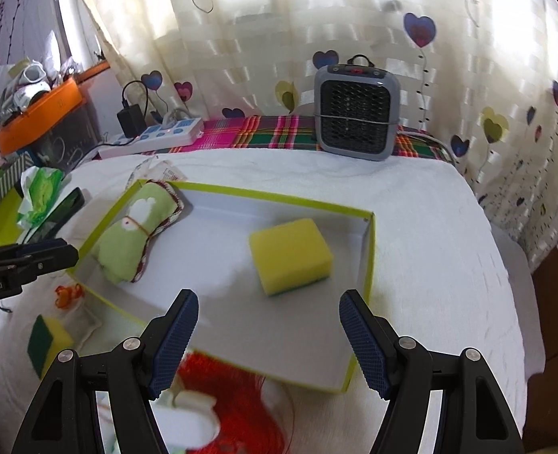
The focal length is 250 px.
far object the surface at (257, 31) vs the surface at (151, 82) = The surface at (151, 82)
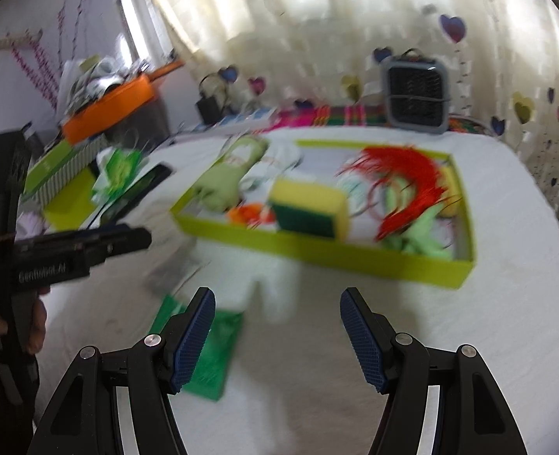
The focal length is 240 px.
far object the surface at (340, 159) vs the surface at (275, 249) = The surface at (340, 159)
